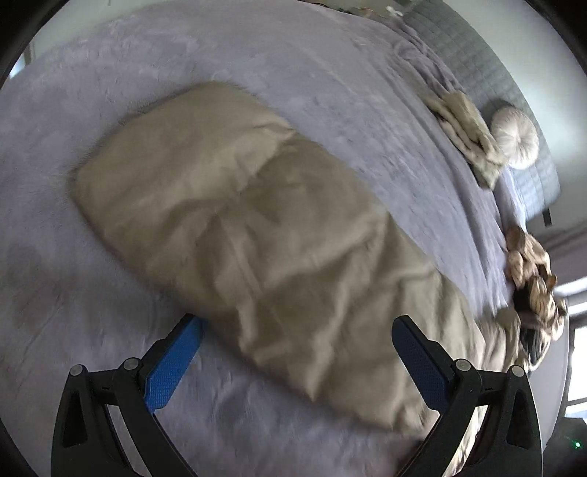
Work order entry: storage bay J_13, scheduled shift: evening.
From the camera's point of view, is the beige garment at (256, 235) more than 7 cm away? Reply YES or NO. YES.
How far is the beige garment at (256, 235) located from the lavender bed at (330, 73)? 21.3 cm.
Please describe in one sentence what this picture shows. A robotic gripper is positioned over a large piece of beige fabric lying on a soft purplish-grey surface, with dappled light and a few other pale items towards the right.
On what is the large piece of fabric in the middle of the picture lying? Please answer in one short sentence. It is lying on a soft, purplish-grey cloth surface.
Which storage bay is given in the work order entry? J_13
Given the lavender bed at (330, 73) and the point at (109, 172), return the one farther from the camera. The lavender bed at (330, 73).
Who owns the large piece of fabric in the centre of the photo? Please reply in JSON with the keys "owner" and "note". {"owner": null, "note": "The owner cannot be determined from the photo."}
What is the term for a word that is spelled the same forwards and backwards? A palindrome
